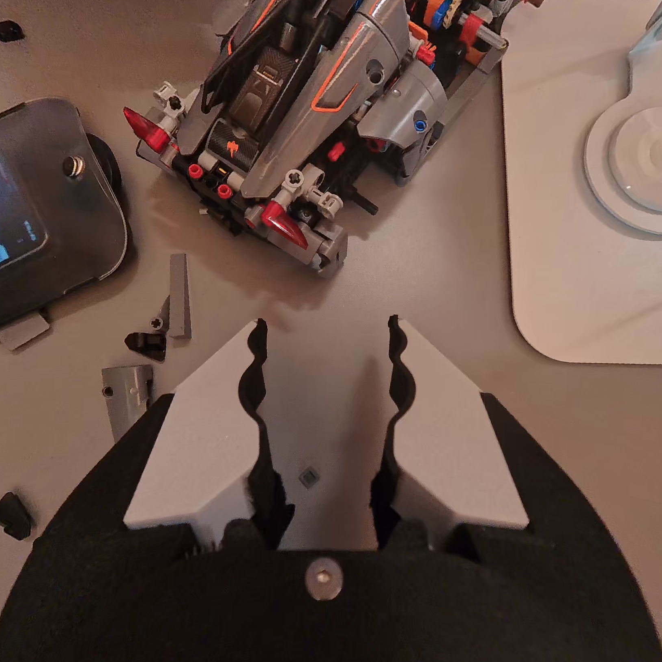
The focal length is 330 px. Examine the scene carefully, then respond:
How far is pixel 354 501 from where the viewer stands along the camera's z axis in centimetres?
16.3

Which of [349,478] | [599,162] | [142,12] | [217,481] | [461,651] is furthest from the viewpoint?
[142,12]

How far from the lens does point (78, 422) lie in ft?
0.554

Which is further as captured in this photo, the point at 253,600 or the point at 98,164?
the point at 98,164

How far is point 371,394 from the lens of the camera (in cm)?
17.4

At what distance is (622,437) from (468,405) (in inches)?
5.86

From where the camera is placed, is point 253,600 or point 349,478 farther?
point 349,478

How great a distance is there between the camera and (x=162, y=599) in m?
0.044

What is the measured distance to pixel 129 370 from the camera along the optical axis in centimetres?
16.0

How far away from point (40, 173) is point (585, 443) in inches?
12.58

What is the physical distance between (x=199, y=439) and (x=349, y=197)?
5.91 inches

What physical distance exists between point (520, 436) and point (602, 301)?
15.2 centimetres

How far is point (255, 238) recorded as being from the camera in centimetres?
19.0

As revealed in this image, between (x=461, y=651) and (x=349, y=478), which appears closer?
(x=461, y=651)

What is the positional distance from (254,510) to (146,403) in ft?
0.389

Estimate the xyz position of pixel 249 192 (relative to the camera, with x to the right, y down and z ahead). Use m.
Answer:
(-0.035, -0.058, 0.143)

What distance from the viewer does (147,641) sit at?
0.131 ft

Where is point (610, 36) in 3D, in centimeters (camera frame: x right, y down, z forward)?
(16.9, -17.7, 21.3)

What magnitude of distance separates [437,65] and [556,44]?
0.265ft

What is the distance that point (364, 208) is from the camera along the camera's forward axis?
182 mm

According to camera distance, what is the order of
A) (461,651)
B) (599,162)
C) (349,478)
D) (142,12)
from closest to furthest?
(461,651)
(349,478)
(599,162)
(142,12)

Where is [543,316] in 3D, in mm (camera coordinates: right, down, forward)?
(116, -7, 180)

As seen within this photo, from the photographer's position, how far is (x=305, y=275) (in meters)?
0.187
